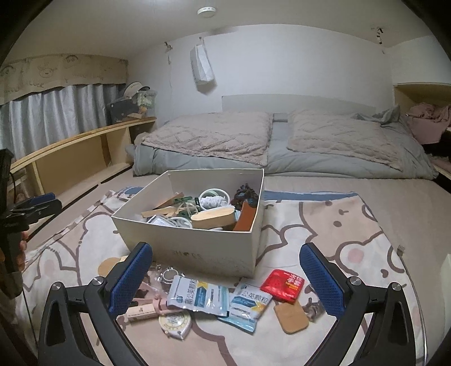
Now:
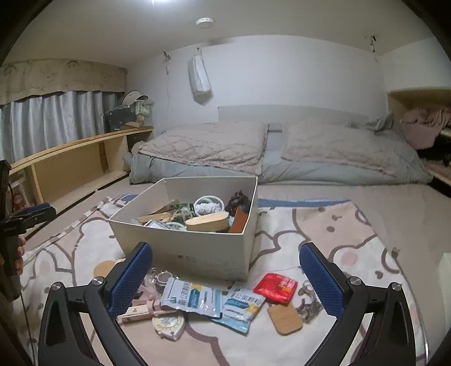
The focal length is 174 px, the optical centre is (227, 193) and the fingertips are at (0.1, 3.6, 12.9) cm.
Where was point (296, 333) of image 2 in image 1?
[301, 332]
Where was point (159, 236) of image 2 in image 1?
[163, 232]
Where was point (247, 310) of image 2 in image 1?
[254, 309]
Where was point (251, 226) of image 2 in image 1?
[257, 220]
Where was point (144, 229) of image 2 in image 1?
[147, 225]
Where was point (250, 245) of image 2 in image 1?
[257, 239]
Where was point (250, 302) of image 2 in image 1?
[257, 300]
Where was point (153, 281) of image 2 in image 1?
[159, 279]
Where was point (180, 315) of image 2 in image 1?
[187, 314]
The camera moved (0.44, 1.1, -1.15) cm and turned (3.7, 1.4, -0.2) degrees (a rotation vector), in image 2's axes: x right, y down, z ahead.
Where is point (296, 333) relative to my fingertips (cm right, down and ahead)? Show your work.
Match in image 1: (301, 332)
Lens distortion: too large to triangulate
Estimated depth ≈ 17.5 cm
Right of the camera ≈ 10.0 cm
Down from the camera ≈ 20.1 cm
From the fingertips = (right, down, depth) - fingertips = (10.0, 20.1, 17.5) - (0.1, 3.6, 12.9) = (9.9, 16.5, 4.6) cm
Between the fingers? no
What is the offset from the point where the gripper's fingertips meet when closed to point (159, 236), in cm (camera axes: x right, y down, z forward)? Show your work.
Match in image 1: (163, 232)
Lens distortion: small
With the camera's turn undone = (163, 232) rotated by (-3.7, -1.4, 0.2) degrees = (157, 244)
Shift in y = 244 - 236 = 8 px, too small to triangulate
Estimated depth ≈ 28.7 cm
Right of the camera ≈ -12.1 cm
Down from the camera ≈ 7.6 cm
From the fingertips = (right, down, depth) - fingertips = (-12.1, 7.6, 28.7) - (0.1, 3.6, 12.9) = (-12.2, 4.0, 15.8) cm
Between the fingers? no
